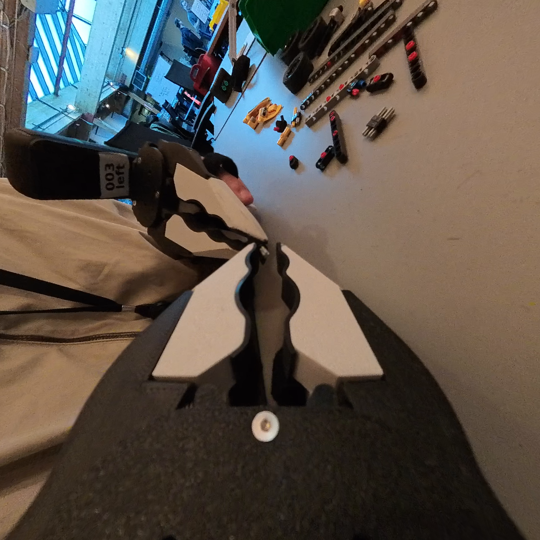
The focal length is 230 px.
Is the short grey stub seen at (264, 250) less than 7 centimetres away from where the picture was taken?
No.
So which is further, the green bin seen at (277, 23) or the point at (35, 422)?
The green bin seen at (277, 23).
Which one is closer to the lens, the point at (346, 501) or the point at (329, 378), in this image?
The point at (346, 501).
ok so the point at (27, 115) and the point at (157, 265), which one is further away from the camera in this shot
The point at (27, 115).
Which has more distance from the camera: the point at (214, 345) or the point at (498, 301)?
The point at (498, 301).
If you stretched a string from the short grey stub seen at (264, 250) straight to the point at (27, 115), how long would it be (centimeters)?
Approximately 706.3 centimetres.
